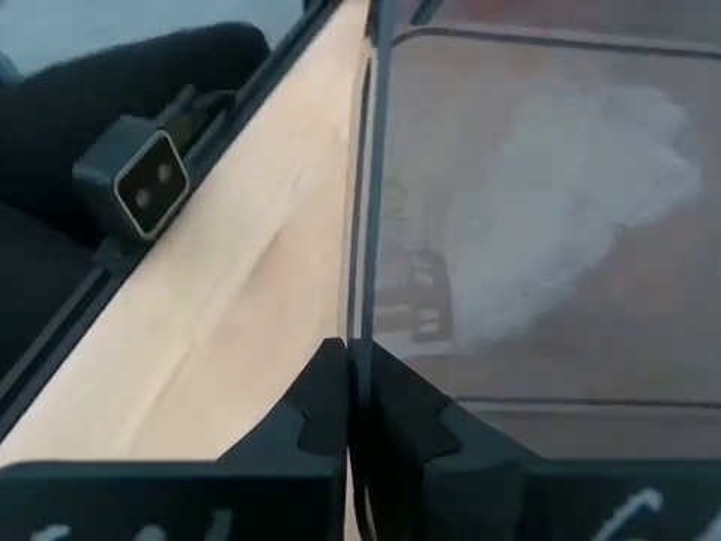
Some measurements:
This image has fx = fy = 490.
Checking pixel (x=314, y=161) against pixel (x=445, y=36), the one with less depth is pixel (x=445, y=36).
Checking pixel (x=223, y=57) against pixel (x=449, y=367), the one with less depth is pixel (x=449, y=367).
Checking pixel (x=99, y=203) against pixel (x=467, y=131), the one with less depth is pixel (x=467, y=131).
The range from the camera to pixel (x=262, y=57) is thirty-five centimetres.
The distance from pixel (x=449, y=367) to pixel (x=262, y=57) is twenty-eight centimetres.
